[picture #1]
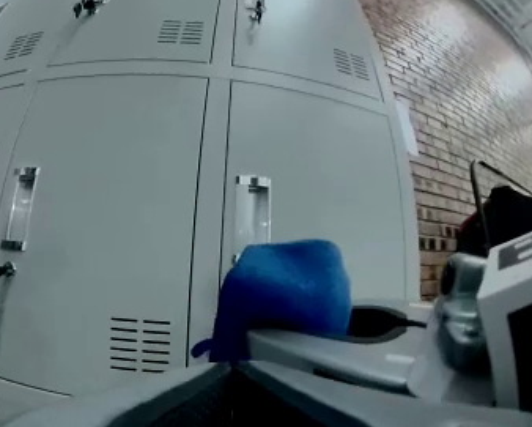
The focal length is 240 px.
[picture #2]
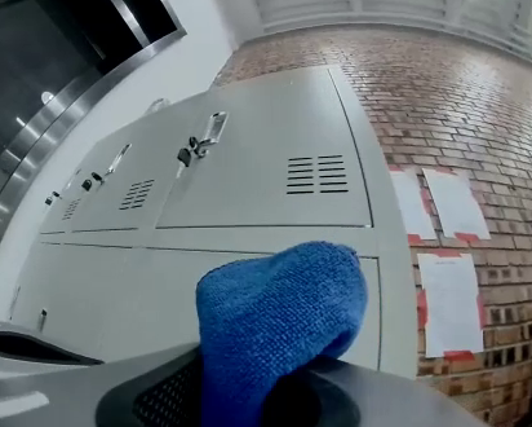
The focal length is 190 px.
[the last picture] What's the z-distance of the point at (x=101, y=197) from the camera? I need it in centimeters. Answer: Depth: 33.8 cm.
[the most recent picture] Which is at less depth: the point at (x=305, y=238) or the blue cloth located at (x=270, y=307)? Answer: Should be the blue cloth located at (x=270, y=307).
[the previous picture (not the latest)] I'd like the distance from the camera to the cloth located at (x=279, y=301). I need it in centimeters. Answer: Maybe 13.0 cm.
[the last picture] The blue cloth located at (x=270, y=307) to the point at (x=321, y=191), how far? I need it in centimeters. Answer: About 16.1 cm.
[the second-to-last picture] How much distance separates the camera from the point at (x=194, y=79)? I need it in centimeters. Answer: The depth is 30.6 cm.
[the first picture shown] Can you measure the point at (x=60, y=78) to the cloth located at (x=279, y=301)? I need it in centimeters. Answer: About 41.7 cm, straight-line.
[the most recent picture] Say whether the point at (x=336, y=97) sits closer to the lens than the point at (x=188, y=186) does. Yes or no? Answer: No
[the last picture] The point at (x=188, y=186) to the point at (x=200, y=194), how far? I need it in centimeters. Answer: Just about 3.4 cm.
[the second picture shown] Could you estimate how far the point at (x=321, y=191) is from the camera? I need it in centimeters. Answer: Approximately 20.9 cm.
